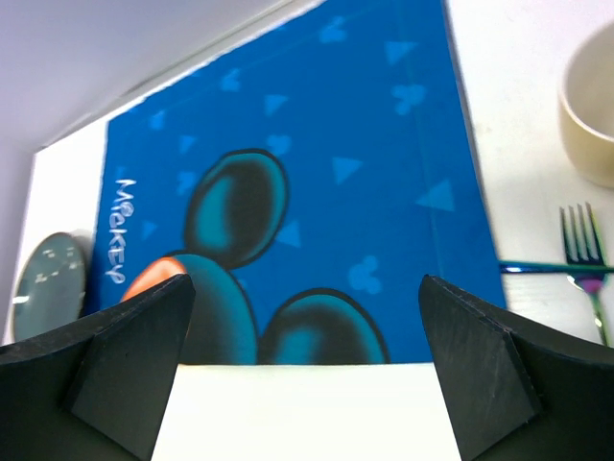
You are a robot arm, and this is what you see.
Input: How far away does the cream cup seen at 590,106 sit from the point where this was shot in m? Round it. Reply in plain English.
Output: Along the camera's viewing axis, the cream cup seen at 590,106 is 0.25 meters out.
Input: Now find how far the fork seen at 585,259 is from the cream cup seen at 590,106. (Unit: m) Round it. Reply in plain English.
Output: The 3D distance between the cream cup seen at 590,106 and the fork seen at 585,259 comes to 0.11 meters.
Input: What's the range from the camera to the thin shiny handle seen at 537,266 in m? Round it. Reply in plain English.
Output: The z-distance from the camera to the thin shiny handle seen at 537,266 is 0.28 meters.
